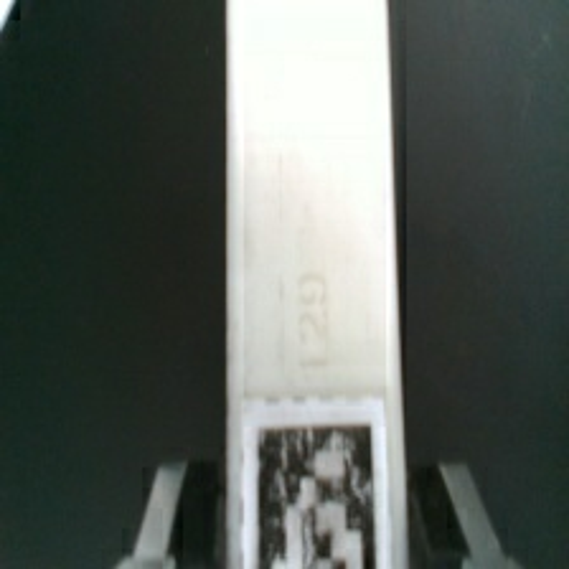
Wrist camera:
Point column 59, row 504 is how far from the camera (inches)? That's 6.5 inches.
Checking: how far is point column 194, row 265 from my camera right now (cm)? Roughly 16.2 centimeters from the viewpoint.
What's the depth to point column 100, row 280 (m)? Close to 0.170 meters.
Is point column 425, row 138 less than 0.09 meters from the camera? no
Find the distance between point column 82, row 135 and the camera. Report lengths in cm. Point column 82, row 135 sits about 17.7 centimeters away.
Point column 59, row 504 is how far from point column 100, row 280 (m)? About 0.054 meters, straight-line.
